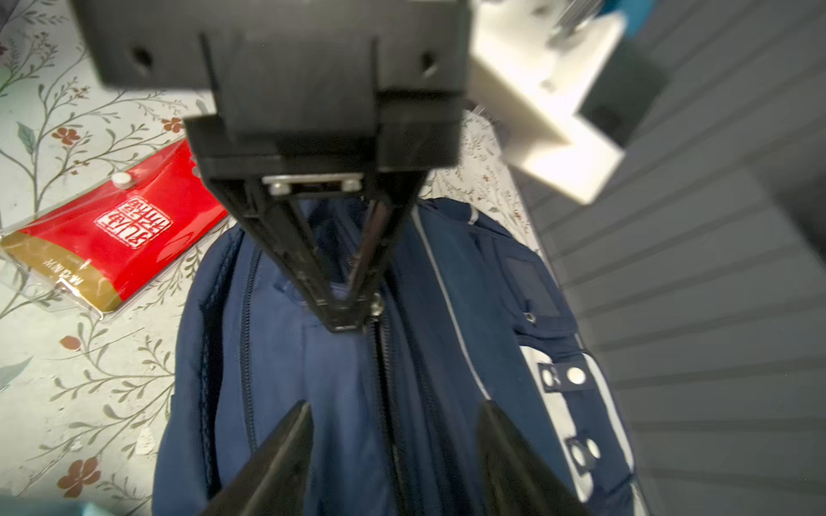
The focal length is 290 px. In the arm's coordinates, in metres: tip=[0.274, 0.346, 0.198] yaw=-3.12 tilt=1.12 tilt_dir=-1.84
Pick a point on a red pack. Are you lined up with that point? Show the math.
Red pack: pixel (99, 246)
Spot straight below the gripper: (281, 440)
Offset right in the image: about -0.161 m
Offset up in the image: about 0.112 m
Image right, in the arm's axes = (cos(yaw), sin(yaw)) = (cos(-3.12), sin(-3.12)) = (-1.000, -0.022)
Image up, in the arm's axes = (-sin(yaw), cos(yaw)) = (0.022, -1.000)
Move = offset right * image right + offset up * image up = -0.161 * (-1.000, -0.022) + 0.112 * (0.022, -1.000) = (0.163, -0.108) m
Goal = tip + move = (0.274, 0.346) + (0.163, -0.108) = (0.437, 0.238) m
Distance to move = sqrt(0.163^2 + (-0.108)^2) = 0.196 m
Lined up (within 0.02 m)? 0.196 >= 0.02, so no
